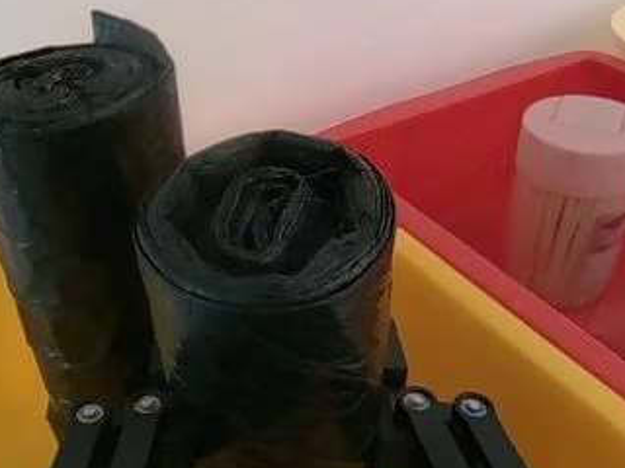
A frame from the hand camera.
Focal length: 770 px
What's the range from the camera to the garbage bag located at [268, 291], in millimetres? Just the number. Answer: 119
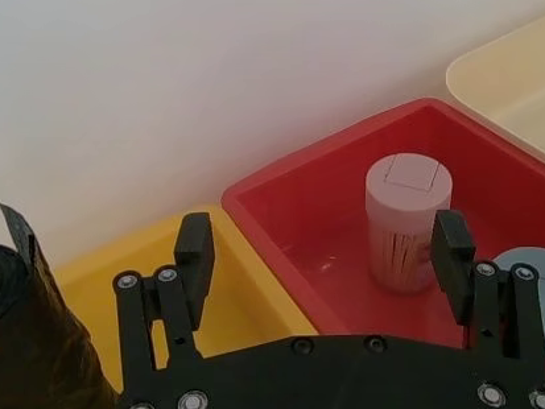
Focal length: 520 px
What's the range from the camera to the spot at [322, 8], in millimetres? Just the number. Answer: 345
